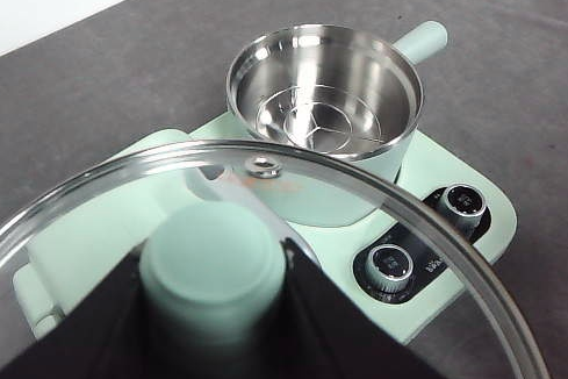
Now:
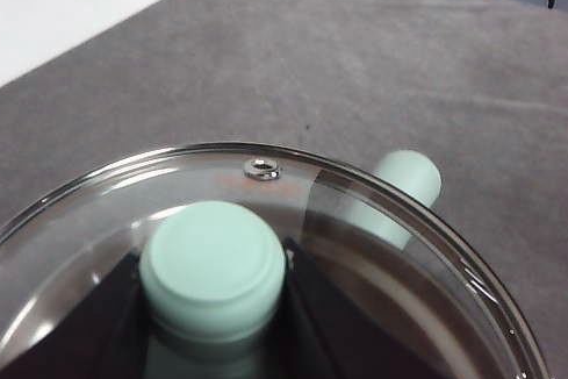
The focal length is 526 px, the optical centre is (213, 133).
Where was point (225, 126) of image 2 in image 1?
[344, 8]
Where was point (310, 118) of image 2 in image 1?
[404, 11]
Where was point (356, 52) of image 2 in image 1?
out of view
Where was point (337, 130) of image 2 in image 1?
[420, 22]
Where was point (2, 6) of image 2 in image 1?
out of view
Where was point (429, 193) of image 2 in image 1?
[437, 42]
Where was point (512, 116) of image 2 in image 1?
[552, 30]
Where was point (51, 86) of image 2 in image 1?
out of view
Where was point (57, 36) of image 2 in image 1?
out of view
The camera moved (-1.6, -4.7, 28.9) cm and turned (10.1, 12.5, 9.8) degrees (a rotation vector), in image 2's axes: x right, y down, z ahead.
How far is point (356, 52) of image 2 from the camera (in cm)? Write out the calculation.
In image 1: out of view, so can't triangulate
Depth by eye ≈ 58.0 cm
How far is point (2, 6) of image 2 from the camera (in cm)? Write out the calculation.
In image 1: out of view, so can't triangulate
Depth by eye ≈ 51.8 cm
